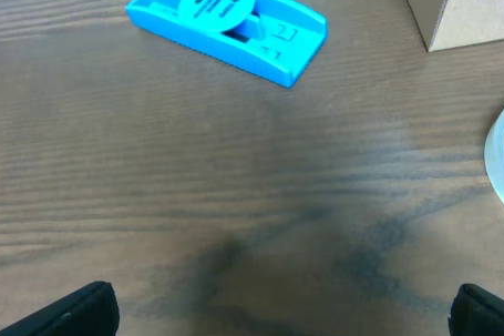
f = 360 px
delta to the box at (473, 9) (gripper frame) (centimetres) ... 11.5 to the right, 6.7 up and 16.4 forward
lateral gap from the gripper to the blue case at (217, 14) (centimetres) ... 4.1 to the left
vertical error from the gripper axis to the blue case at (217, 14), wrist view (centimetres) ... 6.3 up
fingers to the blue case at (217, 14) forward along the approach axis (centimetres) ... 18.8
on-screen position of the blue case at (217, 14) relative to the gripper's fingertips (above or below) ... above
